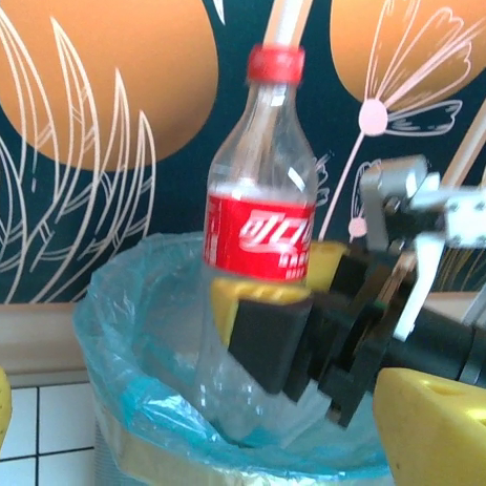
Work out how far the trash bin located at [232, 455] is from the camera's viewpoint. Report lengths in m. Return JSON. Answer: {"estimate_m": 0.229}
